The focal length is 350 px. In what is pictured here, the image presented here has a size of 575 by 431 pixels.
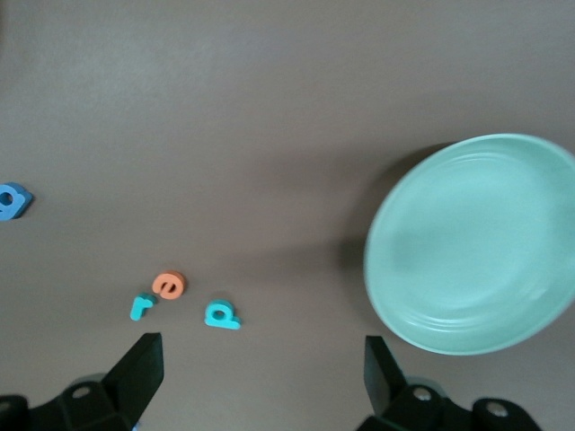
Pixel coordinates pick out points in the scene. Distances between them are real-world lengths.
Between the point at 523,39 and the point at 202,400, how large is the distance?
0.429 meters

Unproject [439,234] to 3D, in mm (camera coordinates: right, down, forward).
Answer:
(131, 16, 303)

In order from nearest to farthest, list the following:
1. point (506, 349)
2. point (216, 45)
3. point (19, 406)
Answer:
1. point (19, 406)
2. point (216, 45)
3. point (506, 349)

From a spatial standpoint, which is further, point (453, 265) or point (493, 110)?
point (453, 265)

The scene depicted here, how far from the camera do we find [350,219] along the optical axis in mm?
301

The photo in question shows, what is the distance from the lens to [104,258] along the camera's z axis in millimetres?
304

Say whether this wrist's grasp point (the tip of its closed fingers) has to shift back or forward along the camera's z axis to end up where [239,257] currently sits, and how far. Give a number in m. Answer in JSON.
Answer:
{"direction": "forward", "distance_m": 0.144}

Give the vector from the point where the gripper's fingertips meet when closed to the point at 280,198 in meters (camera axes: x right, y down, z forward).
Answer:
(0.003, -0.075, 0.130)

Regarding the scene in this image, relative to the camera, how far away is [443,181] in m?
0.290

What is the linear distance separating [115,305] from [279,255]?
15.9 centimetres

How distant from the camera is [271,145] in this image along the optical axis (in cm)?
28.1

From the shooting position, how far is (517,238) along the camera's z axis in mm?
307

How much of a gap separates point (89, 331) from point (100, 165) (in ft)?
0.524

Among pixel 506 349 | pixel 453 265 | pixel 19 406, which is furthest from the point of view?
pixel 506 349

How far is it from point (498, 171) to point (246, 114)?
0.701 feet

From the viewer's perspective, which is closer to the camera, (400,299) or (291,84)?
(291,84)

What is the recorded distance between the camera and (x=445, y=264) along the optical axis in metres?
0.311

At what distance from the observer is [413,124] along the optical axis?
280 mm

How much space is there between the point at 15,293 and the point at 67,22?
0.234 meters

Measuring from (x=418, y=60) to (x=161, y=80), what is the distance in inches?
7.80

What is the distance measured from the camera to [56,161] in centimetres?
27.9

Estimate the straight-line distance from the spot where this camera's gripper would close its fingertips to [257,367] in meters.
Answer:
0.201

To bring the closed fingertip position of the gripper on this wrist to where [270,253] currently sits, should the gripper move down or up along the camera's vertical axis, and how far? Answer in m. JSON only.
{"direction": "up", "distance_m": 0.027}

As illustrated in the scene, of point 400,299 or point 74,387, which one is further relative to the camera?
point 400,299

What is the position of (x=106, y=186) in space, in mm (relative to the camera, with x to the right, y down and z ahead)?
(-152, -25, 286)

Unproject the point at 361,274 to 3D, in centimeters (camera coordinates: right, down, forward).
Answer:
(6.5, 5.2, 31.6)

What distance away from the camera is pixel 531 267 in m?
0.313
